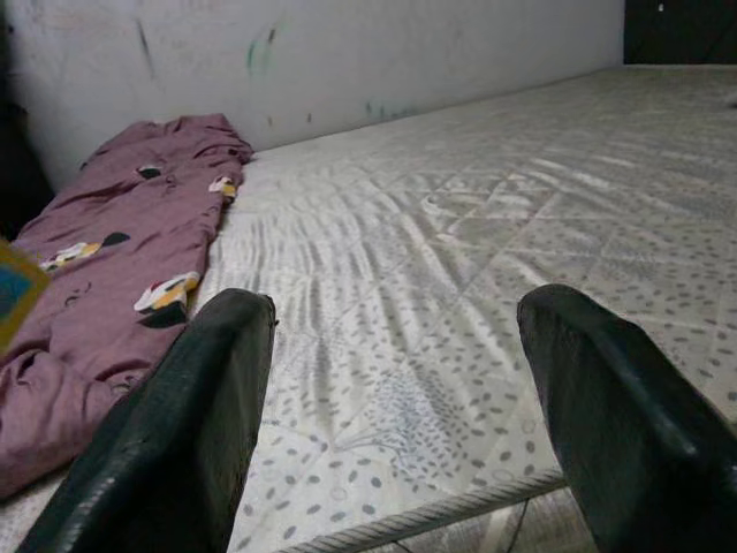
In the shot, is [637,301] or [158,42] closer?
[637,301]

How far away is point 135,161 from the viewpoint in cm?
118.5

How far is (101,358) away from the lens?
44.1 centimetres

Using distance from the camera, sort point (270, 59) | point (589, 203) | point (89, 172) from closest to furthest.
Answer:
point (589, 203) → point (89, 172) → point (270, 59)

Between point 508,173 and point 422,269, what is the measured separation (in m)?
0.330

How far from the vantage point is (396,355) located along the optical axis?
0.391m

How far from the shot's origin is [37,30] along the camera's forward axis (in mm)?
1234

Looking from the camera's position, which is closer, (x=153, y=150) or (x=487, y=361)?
(x=487, y=361)

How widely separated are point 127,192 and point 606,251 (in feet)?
3.295

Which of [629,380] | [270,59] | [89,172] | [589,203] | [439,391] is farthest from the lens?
[270,59]

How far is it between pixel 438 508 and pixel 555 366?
208 millimetres

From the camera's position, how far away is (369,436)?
319 mm

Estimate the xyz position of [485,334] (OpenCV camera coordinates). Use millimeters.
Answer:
(98, 50, 390)

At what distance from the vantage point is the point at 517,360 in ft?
1.159

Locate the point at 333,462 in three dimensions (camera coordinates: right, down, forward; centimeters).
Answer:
(-2.2, 12.3, 30.6)

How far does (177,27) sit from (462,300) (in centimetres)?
125.3

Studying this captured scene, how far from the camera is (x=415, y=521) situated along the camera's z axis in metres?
0.259

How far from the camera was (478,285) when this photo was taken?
0.461 m

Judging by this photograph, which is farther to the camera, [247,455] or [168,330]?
[168,330]

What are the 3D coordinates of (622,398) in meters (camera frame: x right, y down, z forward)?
(0.036, 0.017, 0.066)

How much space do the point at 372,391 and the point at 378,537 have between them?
0.382 feet

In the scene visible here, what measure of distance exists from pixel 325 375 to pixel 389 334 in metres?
0.070

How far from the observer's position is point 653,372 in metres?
0.065
